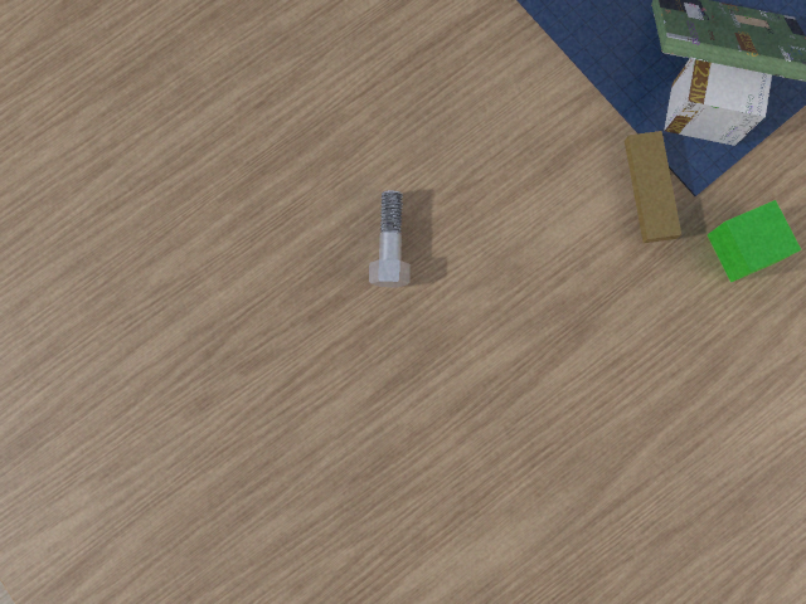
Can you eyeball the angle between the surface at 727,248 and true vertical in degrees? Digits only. 0
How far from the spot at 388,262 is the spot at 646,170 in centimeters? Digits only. 19.7
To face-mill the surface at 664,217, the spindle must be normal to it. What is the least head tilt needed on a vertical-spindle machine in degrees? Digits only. 0
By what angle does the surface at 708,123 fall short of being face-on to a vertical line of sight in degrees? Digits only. 90
